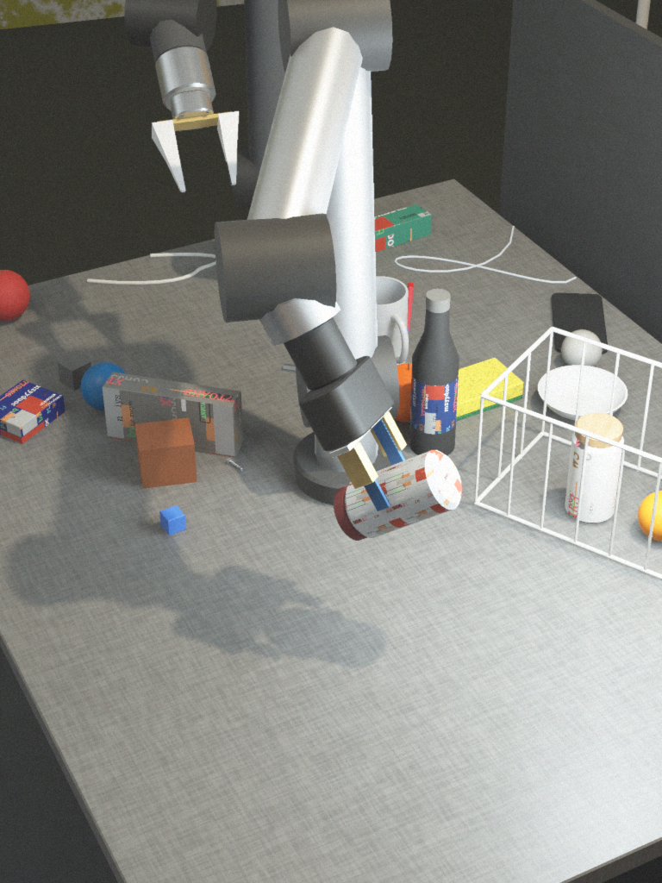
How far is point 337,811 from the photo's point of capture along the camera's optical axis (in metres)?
1.599

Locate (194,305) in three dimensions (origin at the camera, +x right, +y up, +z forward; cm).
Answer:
(-20.5, 20.4, 238.2)

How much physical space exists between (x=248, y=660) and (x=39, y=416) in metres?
0.530

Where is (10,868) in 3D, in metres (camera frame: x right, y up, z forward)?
(-0.490, -0.653, 2.424)

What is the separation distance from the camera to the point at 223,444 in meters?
2.068

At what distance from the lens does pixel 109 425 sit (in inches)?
82.68

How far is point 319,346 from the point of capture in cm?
162.2

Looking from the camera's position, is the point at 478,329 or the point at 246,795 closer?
the point at 246,795

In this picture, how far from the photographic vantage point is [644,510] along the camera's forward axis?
75.39 inches

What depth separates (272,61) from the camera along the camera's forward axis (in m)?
2.173

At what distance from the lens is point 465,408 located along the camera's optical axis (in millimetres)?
2134

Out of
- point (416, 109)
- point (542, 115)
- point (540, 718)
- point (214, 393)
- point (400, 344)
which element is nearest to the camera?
point (540, 718)

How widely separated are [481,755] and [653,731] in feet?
0.619

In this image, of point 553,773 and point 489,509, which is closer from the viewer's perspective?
point 553,773

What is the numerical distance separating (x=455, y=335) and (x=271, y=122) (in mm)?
405

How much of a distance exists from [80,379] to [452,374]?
1.770ft

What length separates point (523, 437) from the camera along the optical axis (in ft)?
6.733
